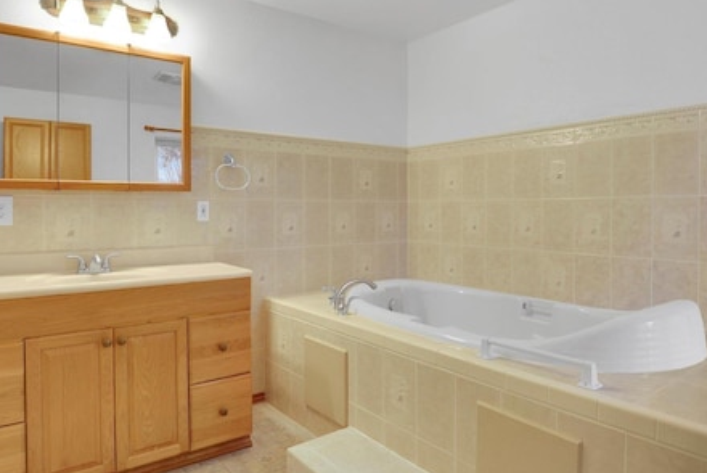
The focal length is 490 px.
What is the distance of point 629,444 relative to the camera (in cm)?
128

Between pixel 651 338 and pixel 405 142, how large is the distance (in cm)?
226

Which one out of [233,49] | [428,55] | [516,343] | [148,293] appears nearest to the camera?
[516,343]

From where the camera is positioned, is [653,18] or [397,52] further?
[397,52]

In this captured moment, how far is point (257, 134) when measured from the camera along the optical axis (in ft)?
9.34

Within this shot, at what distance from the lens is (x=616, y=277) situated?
2353mm

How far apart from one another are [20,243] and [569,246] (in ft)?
8.53

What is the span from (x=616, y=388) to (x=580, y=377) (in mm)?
103

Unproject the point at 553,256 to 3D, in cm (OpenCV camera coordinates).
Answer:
(107, 10, 261)

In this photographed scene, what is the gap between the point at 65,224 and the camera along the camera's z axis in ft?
7.63

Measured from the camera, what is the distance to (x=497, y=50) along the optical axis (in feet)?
9.37

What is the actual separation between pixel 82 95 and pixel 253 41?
0.97 metres

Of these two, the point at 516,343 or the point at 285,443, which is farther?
the point at 285,443

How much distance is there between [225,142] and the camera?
2739 mm

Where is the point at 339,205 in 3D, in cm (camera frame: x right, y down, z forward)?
(-8, -21, 321)

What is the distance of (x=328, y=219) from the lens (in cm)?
317

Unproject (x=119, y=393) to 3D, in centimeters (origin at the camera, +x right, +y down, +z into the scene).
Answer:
(-93, 62, 206)

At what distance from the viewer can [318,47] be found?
3.08 metres

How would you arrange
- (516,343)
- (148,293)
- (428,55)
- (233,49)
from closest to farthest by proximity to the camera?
(516,343), (148,293), (233,49), (428,55)

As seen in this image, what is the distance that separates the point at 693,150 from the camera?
2.05m

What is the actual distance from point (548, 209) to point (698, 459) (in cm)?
162

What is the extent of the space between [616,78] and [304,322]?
6.43 feet
